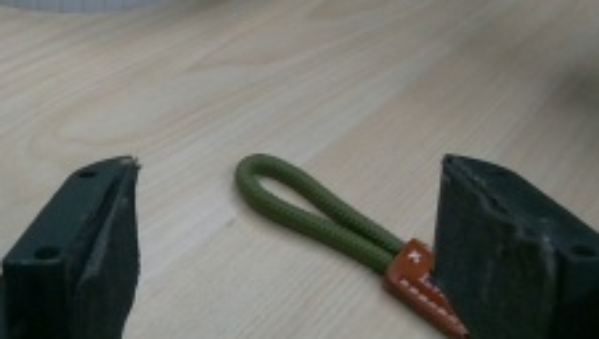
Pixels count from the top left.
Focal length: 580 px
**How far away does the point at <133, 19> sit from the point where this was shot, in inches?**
Roughly 10.6 inches

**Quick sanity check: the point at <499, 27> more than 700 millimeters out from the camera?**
Nope

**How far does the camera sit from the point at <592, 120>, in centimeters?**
Roughly 31.5 centimeters

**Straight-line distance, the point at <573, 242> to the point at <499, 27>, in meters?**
Roughly 0.310 meters

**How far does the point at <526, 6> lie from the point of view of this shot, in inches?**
Roughly 15.1 inches

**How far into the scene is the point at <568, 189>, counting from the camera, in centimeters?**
Roughly 27.1 centimeters

